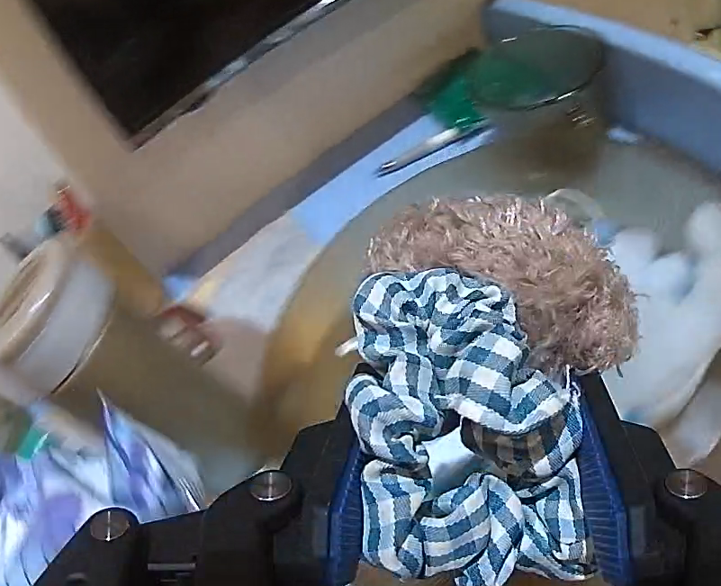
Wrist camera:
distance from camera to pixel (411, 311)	11.0 centimeters
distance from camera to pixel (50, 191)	48.4 centimeters
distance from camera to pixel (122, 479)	14.1 centimeters
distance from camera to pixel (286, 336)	32.2 centimeters
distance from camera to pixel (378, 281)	11.6 centimeters
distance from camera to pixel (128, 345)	23.6 centimeters
